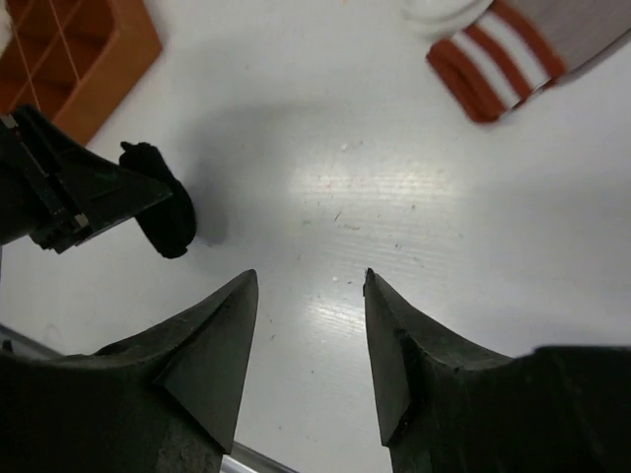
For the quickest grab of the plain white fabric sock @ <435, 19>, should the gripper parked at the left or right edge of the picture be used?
right

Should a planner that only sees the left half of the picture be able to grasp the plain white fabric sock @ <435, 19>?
no

